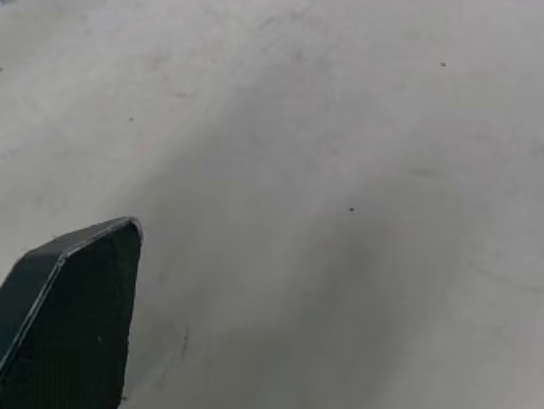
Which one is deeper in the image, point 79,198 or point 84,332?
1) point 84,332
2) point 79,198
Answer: 2) point 79,198
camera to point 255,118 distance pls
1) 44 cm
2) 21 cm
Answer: 2) 21 cm
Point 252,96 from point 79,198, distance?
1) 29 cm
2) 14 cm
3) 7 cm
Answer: 3) 7 cm
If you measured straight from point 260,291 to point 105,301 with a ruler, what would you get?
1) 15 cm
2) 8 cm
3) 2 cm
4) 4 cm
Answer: 2) 8 cm
